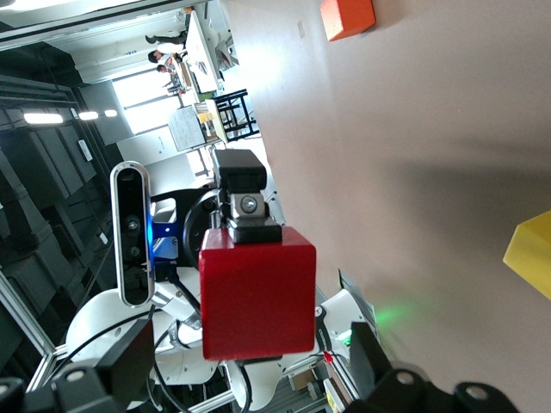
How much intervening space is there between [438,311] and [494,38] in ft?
1.32

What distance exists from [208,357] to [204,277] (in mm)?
43

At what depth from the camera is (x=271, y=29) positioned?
809mm

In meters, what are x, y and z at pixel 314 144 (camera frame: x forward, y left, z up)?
(0.806, -0.089, 0.154)

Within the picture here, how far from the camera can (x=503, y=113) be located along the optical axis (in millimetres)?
303

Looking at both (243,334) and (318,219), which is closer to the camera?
(243,334)

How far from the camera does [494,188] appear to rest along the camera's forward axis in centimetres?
34.1

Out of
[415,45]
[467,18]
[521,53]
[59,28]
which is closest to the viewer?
[521,53]

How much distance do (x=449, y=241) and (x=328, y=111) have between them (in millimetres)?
351

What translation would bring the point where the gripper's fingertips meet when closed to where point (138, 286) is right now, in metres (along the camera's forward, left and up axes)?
(0.094, 0.098, -0.001)

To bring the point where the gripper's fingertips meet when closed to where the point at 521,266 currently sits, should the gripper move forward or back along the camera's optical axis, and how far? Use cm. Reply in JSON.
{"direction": "forward", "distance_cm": 11.7}

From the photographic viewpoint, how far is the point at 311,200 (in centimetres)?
100.3

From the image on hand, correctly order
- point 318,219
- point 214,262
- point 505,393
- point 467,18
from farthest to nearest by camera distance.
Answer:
1. point 318,219
2. point 505,393
3. point 467,18
4. point 214,262

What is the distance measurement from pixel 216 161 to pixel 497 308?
1.263 feet

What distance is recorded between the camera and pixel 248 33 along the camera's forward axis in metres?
1.01

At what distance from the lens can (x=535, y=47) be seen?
0.26 meters

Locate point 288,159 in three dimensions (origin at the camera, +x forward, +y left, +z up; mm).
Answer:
(1074, -36, 155)

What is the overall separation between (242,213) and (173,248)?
0.430 ft

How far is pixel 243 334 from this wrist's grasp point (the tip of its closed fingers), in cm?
1.0

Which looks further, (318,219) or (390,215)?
(318,219)

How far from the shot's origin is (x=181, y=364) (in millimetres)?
627

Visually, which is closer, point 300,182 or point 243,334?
point 243,334

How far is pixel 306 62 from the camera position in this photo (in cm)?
68.1

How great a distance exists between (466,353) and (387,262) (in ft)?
0.66

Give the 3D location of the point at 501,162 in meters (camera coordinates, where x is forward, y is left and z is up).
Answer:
(0.322, -0.218, 0.045)

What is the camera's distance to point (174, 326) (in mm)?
536

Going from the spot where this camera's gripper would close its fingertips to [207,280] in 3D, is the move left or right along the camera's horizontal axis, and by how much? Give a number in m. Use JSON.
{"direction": "left", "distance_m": 0.024}
